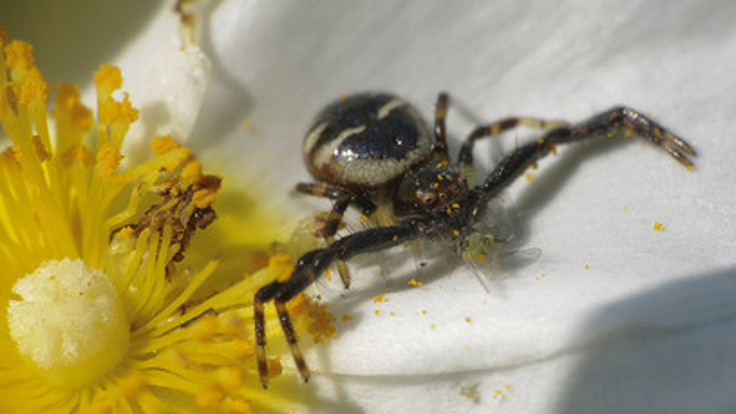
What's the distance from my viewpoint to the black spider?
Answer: 5 cm
